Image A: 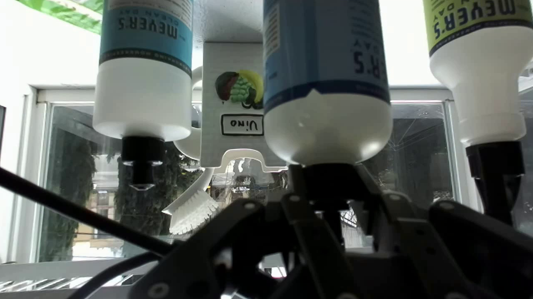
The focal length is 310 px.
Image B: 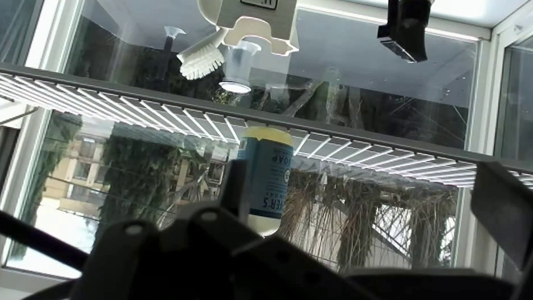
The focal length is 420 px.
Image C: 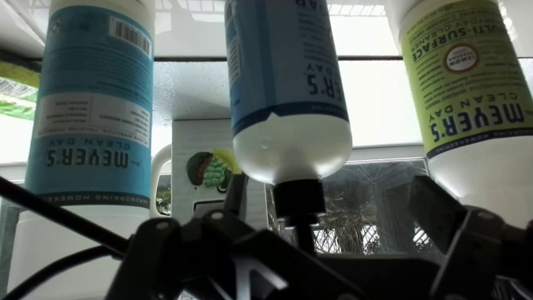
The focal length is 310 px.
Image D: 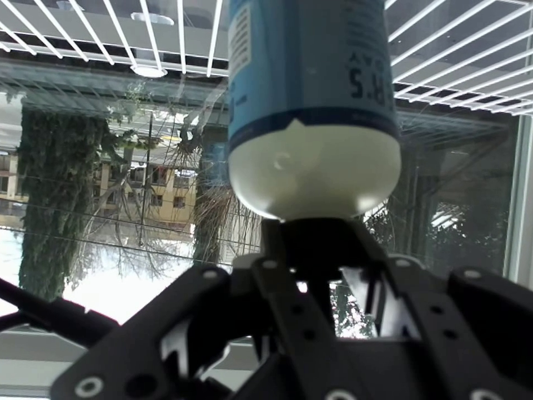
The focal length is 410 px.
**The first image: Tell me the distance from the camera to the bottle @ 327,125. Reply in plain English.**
The bottle @ 327,125 sits about 5.4 inches away.

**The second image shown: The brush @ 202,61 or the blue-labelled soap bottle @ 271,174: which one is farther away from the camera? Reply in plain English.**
I'd go with the brush.

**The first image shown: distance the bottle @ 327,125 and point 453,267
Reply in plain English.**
Roughly 2.9 inches in a straight line.

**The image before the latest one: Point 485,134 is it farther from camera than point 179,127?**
No.

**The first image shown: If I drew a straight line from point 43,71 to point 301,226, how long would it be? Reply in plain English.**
It comes to 23.1 inches.

